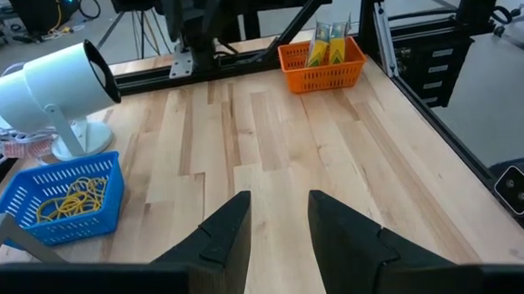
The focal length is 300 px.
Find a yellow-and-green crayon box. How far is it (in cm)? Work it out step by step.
Position in the image: (319, 44)
Opposite edges: (313, 66), (324, 24)
Apparent span = √((324 - 313)² + (66 - 24)²) = 43 px
Physical span ≈ 7.7 cm
Depth = focal length · physical span / apparent span = 300 · 7.7 / 43 = 53.7 cm
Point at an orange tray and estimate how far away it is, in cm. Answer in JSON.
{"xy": [309, 79], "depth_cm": 55.0}
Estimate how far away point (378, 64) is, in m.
0.615
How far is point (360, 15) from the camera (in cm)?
61.5
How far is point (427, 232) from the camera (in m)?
0.331
